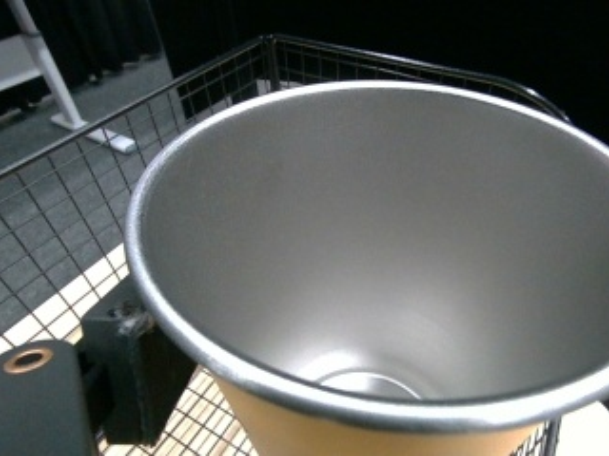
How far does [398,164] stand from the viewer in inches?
3.76

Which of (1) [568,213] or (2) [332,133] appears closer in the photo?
(1) [568,213]

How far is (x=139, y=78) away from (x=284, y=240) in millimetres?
2401

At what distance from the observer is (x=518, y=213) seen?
3.21 inches

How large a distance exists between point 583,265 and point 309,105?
0.196ft

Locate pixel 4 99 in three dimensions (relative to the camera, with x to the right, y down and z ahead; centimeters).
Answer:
(-132.9, -57.2, 194.6)

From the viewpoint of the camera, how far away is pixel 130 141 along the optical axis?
1.696 m

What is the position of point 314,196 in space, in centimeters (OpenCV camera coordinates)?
(0.3, -0.8, 10.0)

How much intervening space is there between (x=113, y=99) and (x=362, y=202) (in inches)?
88.20

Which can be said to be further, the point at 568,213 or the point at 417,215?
the point at 417,215

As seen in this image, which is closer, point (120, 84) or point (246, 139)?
point (246, 139)

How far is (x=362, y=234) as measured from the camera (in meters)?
0.110

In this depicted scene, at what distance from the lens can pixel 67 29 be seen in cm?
195.7

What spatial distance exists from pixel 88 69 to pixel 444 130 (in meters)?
2.441

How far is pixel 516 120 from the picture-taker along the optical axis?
0.075 metres

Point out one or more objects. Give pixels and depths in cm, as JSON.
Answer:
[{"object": "cup", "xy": [412, 257], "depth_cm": 11.1}]

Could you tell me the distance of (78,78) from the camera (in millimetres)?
2102

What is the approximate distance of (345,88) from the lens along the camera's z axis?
0.086m
